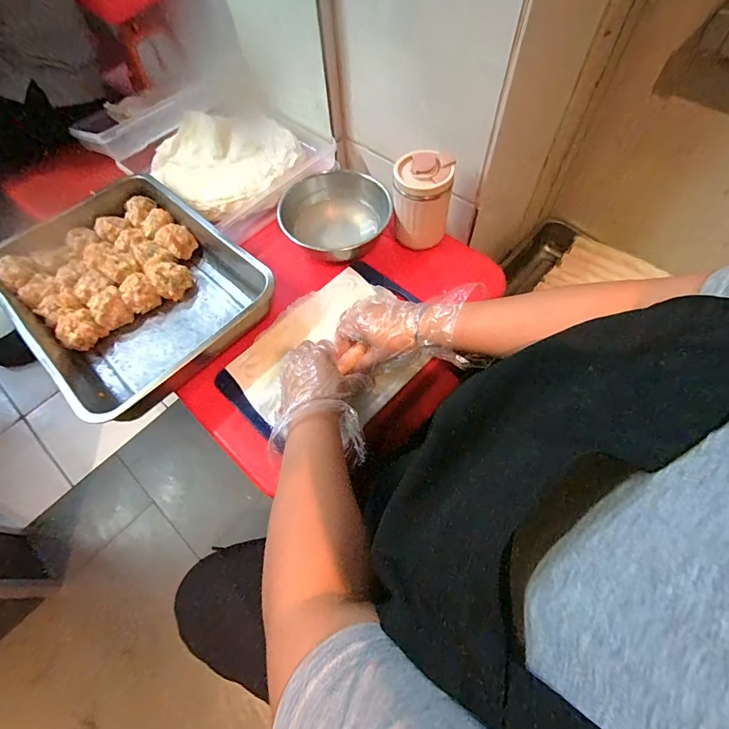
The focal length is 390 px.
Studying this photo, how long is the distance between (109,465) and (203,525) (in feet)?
1.045

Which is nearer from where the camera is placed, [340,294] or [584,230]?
[340,294]

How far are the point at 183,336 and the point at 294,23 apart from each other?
0.524 meters

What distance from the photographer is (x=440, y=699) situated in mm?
144

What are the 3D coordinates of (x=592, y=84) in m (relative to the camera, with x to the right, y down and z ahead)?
(0.376, -0.463, 0.648)

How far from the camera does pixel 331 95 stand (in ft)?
2.213

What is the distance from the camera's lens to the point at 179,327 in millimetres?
589

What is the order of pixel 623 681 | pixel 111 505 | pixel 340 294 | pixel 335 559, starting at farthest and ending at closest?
pixel 111 505
pixel 340 294
pixel 335 559
pixel 623 681

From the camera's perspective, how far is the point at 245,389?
0.523m

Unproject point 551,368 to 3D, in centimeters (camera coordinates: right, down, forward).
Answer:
(13.2, 0.3, 27.7)

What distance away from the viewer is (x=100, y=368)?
1.810 feet

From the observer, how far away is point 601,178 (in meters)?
0.768

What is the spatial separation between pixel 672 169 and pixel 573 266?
218 millimetres

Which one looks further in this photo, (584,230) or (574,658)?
(584,230)

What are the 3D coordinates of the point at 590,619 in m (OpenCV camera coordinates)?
(0.069, 0.078, 0.120)

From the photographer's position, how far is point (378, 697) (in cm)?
15.1

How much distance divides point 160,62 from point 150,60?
2.4 cm

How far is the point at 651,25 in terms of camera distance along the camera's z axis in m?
0.583

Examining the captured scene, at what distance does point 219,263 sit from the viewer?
634mm

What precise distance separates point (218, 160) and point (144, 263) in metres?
0.249

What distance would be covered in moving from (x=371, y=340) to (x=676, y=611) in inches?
14.87

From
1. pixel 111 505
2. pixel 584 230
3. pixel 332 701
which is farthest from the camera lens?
pixel 111 505
